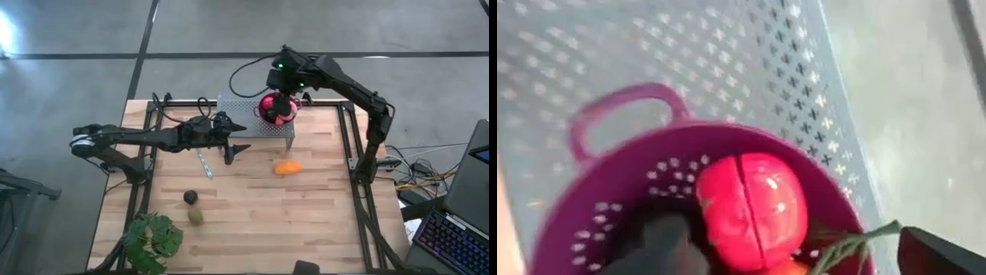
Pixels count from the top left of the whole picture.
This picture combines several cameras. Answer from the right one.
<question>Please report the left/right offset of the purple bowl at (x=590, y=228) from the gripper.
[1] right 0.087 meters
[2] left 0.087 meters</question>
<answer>2</answer>
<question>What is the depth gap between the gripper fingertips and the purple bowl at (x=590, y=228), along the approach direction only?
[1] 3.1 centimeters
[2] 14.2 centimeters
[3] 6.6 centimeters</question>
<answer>3</answer>
